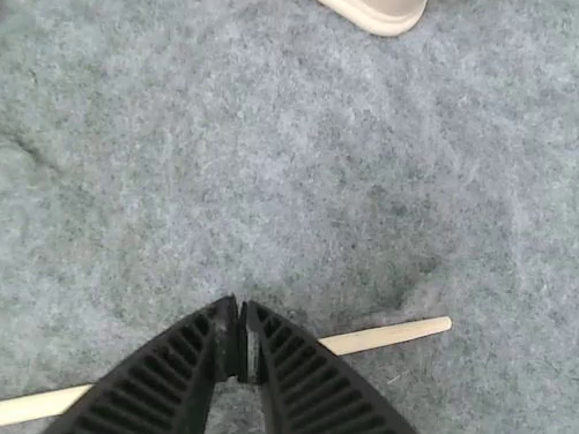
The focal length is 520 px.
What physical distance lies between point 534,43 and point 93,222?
0.568ft

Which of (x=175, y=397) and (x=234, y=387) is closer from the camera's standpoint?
(x=175, y=397)

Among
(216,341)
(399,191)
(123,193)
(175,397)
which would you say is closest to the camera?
(175,397)

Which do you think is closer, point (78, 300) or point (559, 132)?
point (78, 300)

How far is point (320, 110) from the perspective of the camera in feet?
0.56

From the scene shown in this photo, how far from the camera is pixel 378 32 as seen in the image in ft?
0.59

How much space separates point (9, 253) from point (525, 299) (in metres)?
0.16

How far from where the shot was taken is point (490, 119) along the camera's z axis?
0.19m

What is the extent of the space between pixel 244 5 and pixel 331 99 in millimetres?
41

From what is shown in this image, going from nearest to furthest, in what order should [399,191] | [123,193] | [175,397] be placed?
1. [175,397]
2. [123,193]
3. [399,191]

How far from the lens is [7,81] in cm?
14.0

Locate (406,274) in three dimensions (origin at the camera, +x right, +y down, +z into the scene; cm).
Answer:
(3.7, 1.8, 17.0)

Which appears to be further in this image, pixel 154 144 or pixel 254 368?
pixel 154 144

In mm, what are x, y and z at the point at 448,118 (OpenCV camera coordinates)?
(55, -34, 186)

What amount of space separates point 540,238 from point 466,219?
0.100 ft

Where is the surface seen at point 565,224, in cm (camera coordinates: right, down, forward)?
(9.9, 0.3, 19.6)

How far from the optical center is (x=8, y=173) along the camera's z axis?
0.14 m

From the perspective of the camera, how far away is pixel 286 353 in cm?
11.2

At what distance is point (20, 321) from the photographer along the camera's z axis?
0.13 m

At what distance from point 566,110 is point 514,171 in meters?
0.04

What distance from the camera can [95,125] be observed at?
146mm

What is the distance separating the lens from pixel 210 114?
0.16 metres

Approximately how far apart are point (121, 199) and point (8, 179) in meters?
0.03
